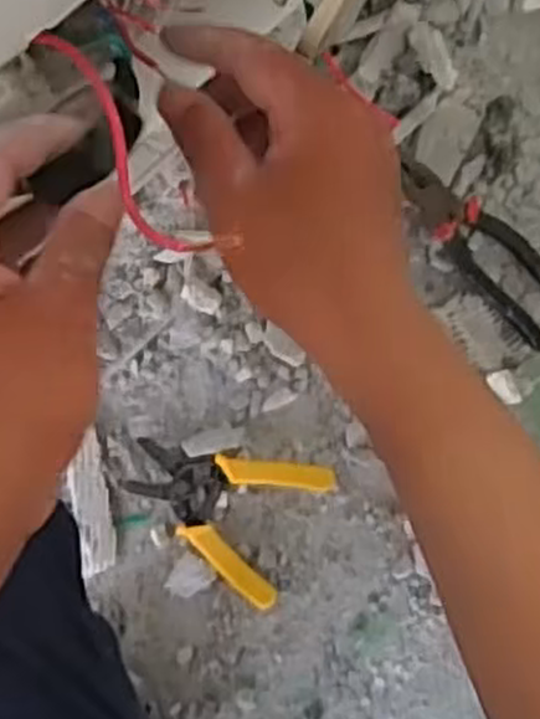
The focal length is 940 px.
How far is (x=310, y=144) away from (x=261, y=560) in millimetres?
456

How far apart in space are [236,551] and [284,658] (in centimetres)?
9.0

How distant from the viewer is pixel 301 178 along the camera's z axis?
12.61 inches

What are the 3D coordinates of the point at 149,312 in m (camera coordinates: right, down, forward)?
(-0.087, -0.036, 0.690)

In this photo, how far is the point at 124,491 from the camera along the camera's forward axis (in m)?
0.703

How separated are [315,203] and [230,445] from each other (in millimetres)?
407

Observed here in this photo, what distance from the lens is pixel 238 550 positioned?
28.12 inches

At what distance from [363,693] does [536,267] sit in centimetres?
35.3

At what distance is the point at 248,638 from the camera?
2.368ft

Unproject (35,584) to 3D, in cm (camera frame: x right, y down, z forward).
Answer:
(-9.0, 8.6, 37.6)

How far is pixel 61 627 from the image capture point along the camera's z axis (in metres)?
0.386

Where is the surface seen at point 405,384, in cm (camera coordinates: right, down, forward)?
(4.8, 0.8, 32.8)

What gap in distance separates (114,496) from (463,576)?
0.416m

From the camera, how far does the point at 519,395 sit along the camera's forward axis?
2.331 ft

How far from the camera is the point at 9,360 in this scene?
0.984ft

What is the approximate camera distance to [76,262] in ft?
1.034

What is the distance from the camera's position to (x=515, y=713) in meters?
0.323
